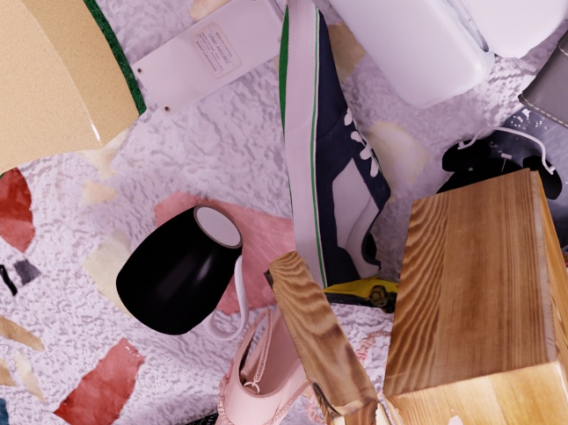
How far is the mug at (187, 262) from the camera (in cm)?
71.2
